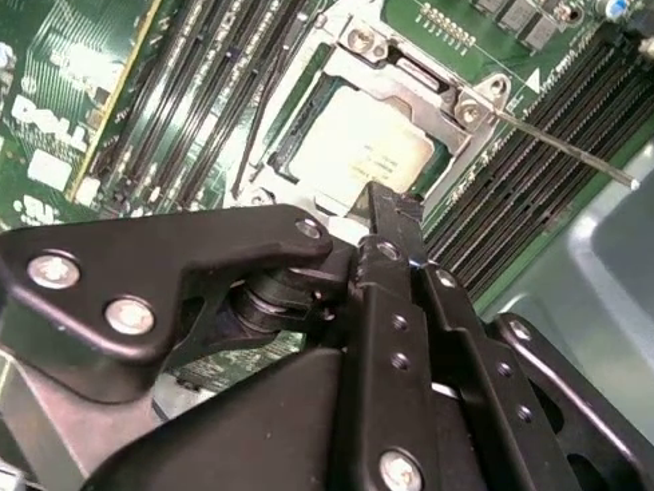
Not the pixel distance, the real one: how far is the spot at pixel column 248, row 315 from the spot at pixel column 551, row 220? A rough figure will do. 151 mm
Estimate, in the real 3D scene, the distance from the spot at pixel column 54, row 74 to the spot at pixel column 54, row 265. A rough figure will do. 139 mm
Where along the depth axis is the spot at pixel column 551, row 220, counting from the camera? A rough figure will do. 211 mm
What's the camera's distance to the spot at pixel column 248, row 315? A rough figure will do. 108 mm
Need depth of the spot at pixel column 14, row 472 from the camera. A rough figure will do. 244 mm
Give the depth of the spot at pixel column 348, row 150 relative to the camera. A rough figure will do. 190 mm
